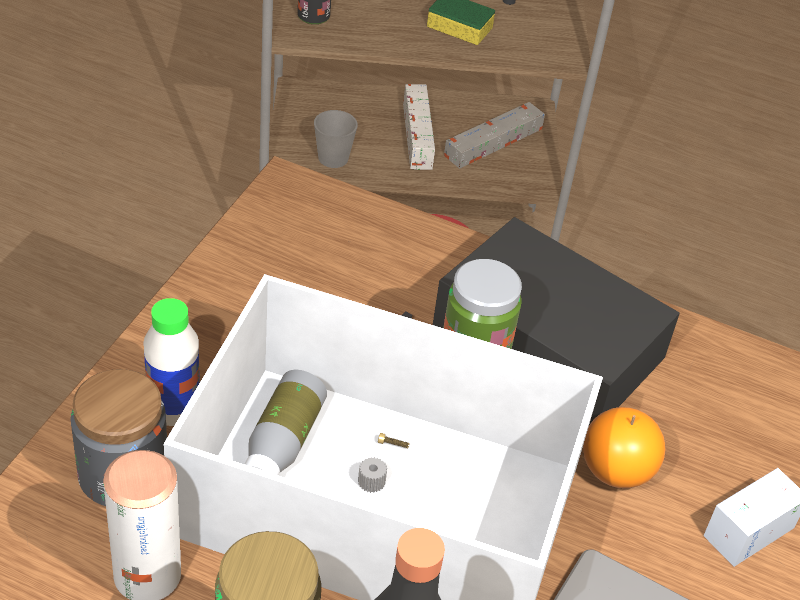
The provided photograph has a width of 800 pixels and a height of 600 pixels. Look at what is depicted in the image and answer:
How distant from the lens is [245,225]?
1406mm

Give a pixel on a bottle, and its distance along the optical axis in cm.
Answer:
[172, 356], 115.6 cm

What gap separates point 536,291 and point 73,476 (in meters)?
0.447

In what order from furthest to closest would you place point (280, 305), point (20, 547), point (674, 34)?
1. point (674, 34)
2. point (280, 305)
3. point (20, 547)

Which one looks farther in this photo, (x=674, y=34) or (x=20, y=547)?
(x=674, y=34)

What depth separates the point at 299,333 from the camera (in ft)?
3.998

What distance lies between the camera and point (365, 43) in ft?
7.231

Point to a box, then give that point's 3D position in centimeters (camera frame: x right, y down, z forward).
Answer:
[576,312], at (16.2, 1.1, 126.9)

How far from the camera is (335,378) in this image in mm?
1244

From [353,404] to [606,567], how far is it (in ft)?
0.885

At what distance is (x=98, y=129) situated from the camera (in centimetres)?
284.5

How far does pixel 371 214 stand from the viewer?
1434 millimetres

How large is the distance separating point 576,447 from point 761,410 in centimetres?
28.6

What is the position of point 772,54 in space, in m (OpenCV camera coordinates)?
(0.874, -0.576, 3.252)

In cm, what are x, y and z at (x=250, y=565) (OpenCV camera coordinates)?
(-10.3, 18.3, 95.3)

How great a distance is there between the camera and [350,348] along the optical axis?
1.210 m

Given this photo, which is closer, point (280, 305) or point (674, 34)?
point (280, 305)

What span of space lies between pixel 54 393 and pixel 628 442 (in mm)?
1415

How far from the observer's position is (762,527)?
1141 millimetres
